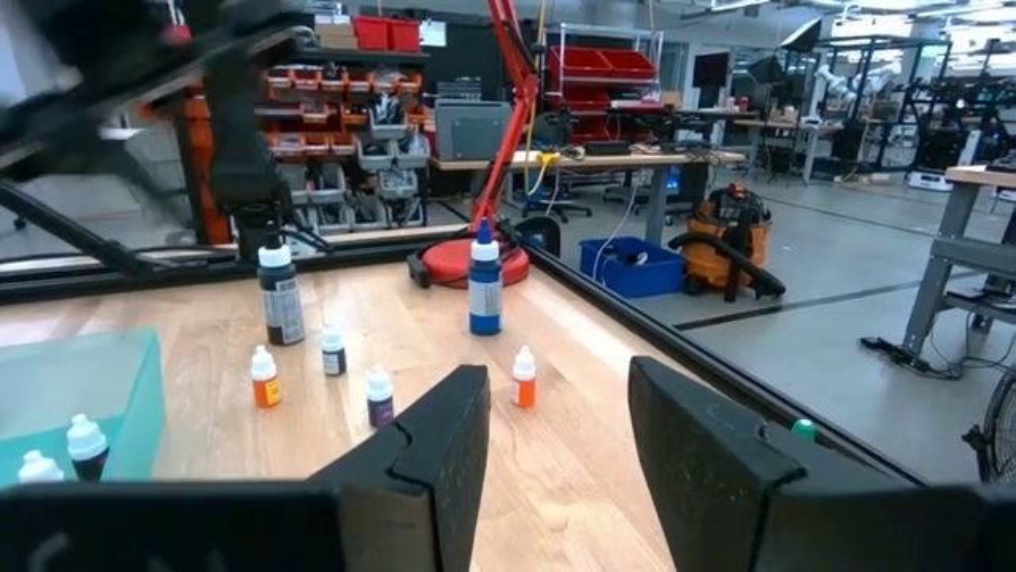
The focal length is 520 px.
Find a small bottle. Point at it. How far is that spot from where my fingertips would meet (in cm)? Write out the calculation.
Where the fingertips would meet: at (560, 375), depth ~ 10.9 cm
Small bottle: at (262, 363), depth ~ 40.1 cm
Ahead = object depth - fingertip depth = 40.1 - 10.9 = 29.2 cm
Right of the fingertips ~ -20.5 cm
Down from the fingertips ~ 4.0 cm
Distance = sqrt(ahead**2 + right**2 + down**2) = sqrt(29.2**2 + (-20.5)**2 + 4.0**2) = 35.9 cm
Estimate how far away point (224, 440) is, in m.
0.368
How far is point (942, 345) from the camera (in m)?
2.521
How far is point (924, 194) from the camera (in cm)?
525.0
